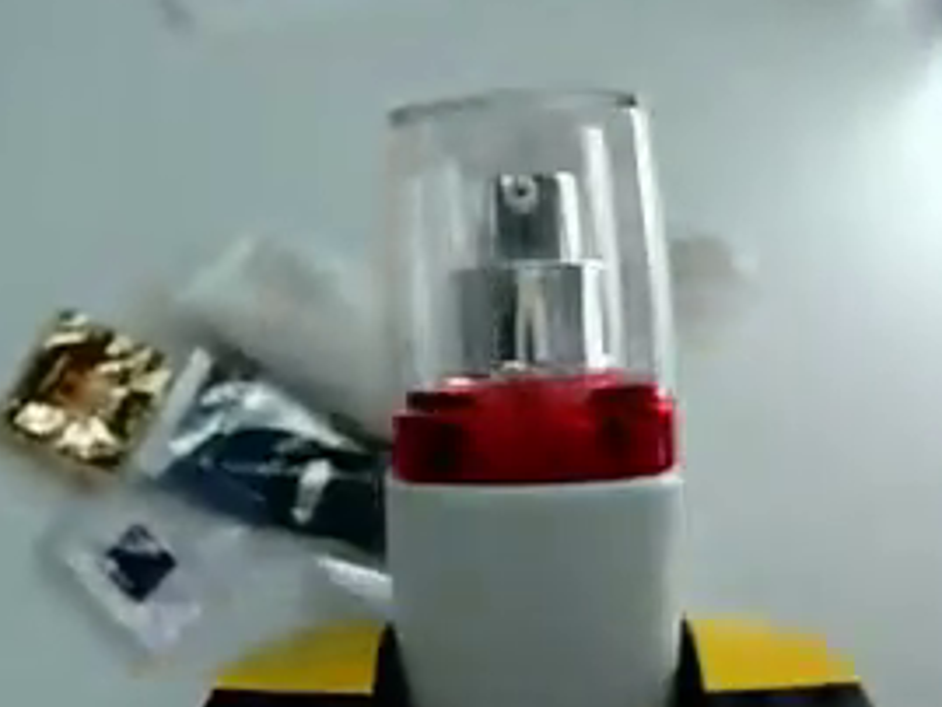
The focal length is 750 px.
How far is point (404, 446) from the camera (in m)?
0.091
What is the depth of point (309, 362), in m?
0.266
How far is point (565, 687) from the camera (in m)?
0.084
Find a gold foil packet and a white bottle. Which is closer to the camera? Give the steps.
Gold foil packet: at (89, 390), depth ≈ 25.7 cm
White bottle: at (530, 491), depth ≈ 8.6 cm
Comparison: 8.6 < 25.7
Answer: white bottle
